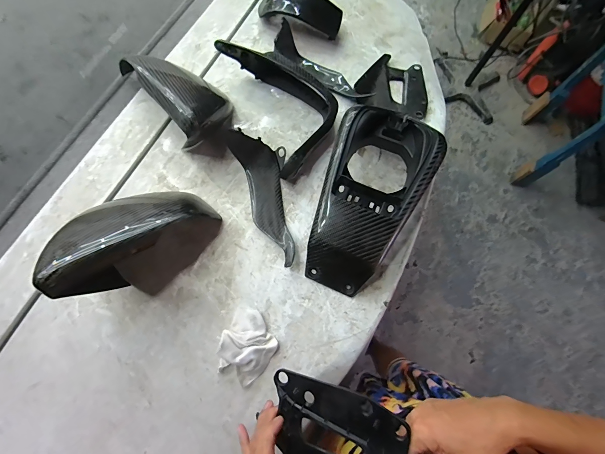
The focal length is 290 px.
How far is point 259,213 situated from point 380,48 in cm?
52.5

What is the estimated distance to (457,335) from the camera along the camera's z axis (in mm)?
1398

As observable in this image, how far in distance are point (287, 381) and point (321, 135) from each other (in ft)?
1.29

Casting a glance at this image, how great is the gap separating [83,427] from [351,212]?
1.699ft

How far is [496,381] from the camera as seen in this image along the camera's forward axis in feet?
4.36

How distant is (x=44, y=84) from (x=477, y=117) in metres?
2.19

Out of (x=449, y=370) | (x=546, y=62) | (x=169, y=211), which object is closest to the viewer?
(x=169, y=211)

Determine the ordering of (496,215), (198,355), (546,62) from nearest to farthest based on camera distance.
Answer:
(198,355) → (496,215) → (546,62)

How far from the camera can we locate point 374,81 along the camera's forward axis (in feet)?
2.08

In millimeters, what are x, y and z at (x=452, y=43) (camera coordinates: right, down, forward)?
(1083, -1328, 2110)

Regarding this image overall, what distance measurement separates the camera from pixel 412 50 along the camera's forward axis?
739mm

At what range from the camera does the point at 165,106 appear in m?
0.43

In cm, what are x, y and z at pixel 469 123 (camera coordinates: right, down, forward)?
(108.8, -67.2, 190.4)

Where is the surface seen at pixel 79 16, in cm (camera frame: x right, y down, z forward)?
(-39.4, -37.2, 51.5)

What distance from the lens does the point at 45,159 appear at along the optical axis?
1.596 ft

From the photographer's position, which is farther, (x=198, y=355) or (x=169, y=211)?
(x=198, y=355)

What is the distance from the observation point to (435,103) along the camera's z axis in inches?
24.45

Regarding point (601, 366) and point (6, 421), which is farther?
point (601, 366)

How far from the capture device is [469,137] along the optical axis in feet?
6.02

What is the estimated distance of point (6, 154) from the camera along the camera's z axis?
0.46 metres

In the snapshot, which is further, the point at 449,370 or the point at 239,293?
the point at 449,370

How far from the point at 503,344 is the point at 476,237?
0.53m

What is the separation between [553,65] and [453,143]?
72.3cm
